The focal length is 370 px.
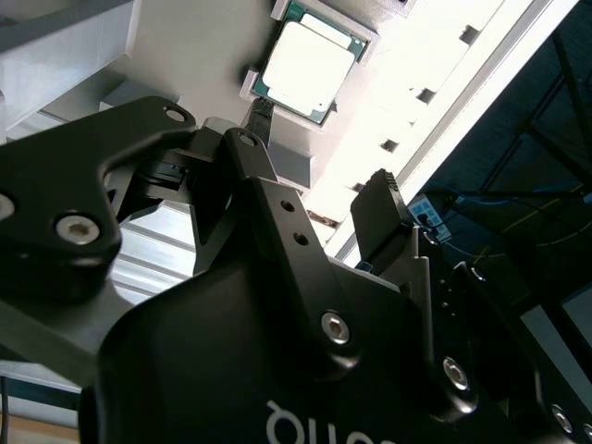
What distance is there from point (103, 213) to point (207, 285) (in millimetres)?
24

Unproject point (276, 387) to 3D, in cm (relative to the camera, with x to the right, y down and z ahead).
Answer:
(-0.3, 2.8, 6.1)

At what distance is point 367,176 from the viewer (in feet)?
0.90

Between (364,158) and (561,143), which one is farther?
(561,143)

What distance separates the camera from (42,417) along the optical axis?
34.44 inches

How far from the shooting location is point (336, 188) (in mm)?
280

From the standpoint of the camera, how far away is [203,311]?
67 mm

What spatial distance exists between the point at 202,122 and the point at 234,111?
0.92 inches

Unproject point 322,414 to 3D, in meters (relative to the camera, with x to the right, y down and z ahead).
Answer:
(0.005, 0.033, 0.061)

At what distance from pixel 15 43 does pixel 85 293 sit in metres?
0.10

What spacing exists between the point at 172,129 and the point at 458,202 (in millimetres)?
1291

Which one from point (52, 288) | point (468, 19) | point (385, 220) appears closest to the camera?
point (52, 288)

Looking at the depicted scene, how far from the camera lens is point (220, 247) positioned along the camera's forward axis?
0.338 feet

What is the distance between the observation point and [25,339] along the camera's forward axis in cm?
6.1

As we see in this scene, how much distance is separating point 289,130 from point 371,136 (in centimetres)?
5.7

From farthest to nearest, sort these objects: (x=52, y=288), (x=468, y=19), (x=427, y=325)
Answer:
(x=468, y=19), (x=427, y=325), (x=52, y=288)

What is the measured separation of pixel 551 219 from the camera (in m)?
1.30

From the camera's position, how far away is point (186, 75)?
223 mm

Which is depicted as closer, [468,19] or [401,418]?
[401,418]

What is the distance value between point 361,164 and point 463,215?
1159 millimetres

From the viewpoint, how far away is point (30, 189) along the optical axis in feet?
0.21

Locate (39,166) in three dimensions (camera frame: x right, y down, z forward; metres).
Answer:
(-0.048, -0.010, 0.069)

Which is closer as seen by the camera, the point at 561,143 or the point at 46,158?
the point at 46,158
